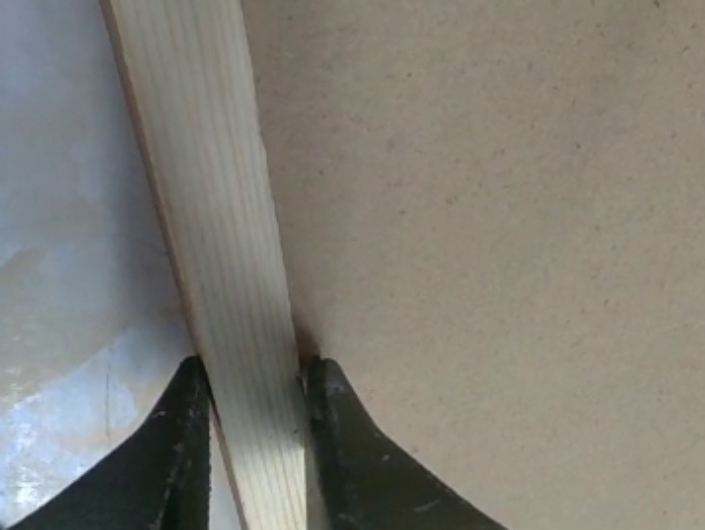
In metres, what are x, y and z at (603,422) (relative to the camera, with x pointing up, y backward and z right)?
(-0.037, -0.209, 0.059)

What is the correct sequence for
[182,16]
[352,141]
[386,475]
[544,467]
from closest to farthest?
[386,475], [182,16], [352,141], [544,467]

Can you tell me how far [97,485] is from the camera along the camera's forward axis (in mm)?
88

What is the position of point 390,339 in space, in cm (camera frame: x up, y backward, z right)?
(-1.4, -16.9, 0.7)

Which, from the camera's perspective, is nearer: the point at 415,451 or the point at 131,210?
the point at 131,210

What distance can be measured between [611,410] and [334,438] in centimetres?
12.0

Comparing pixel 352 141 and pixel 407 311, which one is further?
pixel 407 311

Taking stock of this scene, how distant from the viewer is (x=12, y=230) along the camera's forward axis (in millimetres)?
125

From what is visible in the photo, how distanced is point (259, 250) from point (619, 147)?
0.070 m

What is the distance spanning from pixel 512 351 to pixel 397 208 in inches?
1.95

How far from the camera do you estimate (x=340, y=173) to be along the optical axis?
0.144m

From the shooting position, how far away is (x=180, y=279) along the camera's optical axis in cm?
13.9

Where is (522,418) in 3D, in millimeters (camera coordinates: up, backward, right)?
(-34, -197, 38)

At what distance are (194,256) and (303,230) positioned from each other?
2.0cm

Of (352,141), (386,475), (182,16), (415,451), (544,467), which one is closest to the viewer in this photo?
(386,475)

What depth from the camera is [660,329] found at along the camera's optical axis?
0.649 ft

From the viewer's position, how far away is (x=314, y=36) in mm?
128

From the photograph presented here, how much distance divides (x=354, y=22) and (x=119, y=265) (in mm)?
53

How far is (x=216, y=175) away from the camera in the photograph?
0.434 feet

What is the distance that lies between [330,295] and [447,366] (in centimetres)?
3.5

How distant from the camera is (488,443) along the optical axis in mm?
198

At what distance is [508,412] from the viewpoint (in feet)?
0.637

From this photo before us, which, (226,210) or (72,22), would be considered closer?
(72,22)
